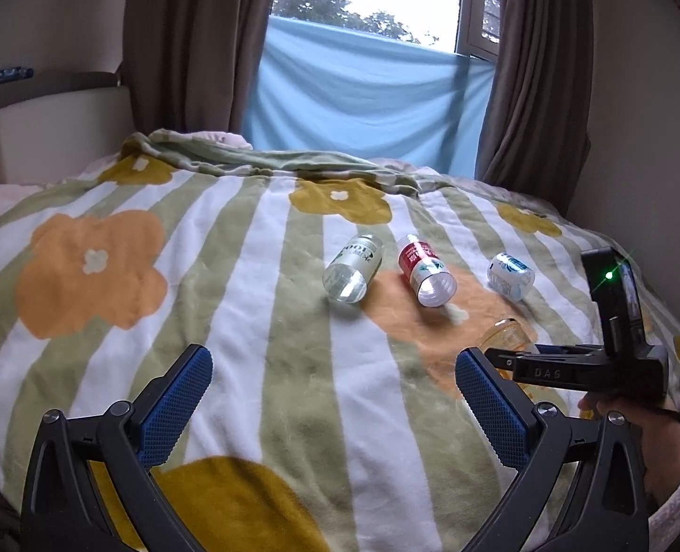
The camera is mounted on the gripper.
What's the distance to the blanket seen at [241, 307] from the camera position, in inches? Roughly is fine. 14 in
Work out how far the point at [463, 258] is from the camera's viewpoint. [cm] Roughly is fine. 54 cm
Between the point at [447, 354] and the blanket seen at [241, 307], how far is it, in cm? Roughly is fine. 26 cm
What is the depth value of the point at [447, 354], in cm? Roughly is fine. 33 cm
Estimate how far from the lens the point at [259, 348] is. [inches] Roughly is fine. 12 in
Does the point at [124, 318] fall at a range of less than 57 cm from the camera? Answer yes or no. yes
